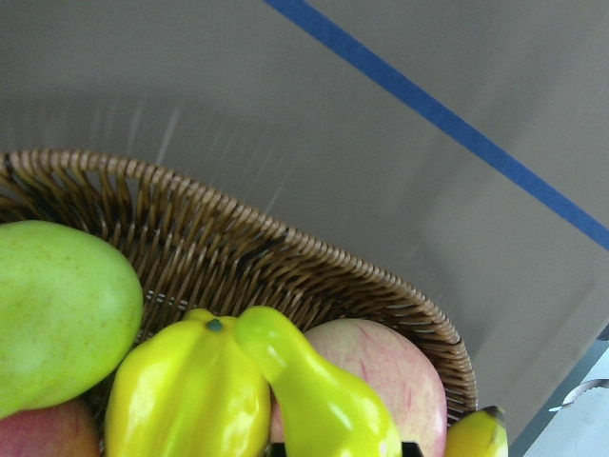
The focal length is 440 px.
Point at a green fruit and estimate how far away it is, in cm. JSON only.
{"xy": [70, 290], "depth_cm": 15.7}
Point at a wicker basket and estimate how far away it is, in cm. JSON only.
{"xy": [200, 248], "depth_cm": 20.8}
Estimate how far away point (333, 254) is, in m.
0.19
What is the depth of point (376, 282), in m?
0.20
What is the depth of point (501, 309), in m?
0.27
